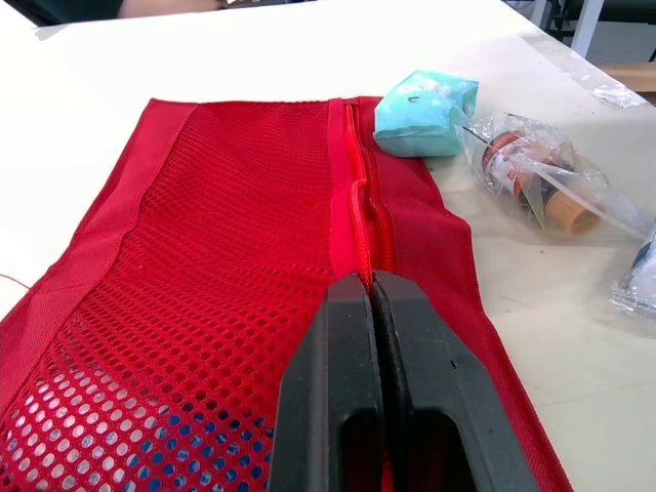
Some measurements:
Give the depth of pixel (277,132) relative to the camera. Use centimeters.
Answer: approximately 23 centimeters
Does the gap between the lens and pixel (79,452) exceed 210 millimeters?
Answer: no
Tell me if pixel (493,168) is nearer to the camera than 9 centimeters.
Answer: no
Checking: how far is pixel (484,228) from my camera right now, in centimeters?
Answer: approximately 19 centimeters
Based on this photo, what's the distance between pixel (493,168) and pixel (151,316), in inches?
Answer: approximately 6 inches
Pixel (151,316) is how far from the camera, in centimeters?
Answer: approximately 13 centimeters
